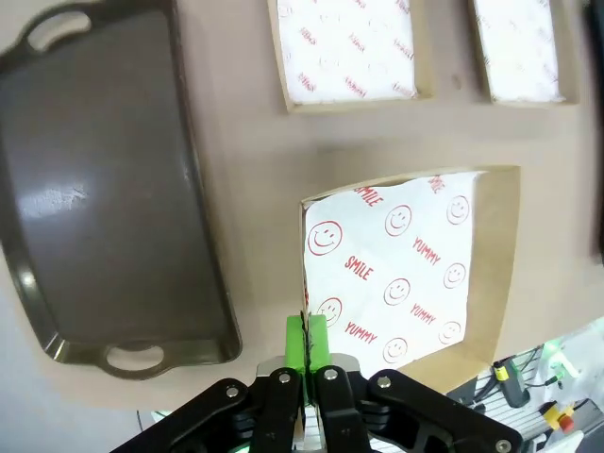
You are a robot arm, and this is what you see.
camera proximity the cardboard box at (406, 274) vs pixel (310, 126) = cardboard box at (406, 274)
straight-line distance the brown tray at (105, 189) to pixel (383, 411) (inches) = 12.8
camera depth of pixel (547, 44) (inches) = 10.7
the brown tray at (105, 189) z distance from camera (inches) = 12.0
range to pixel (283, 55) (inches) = 10.8
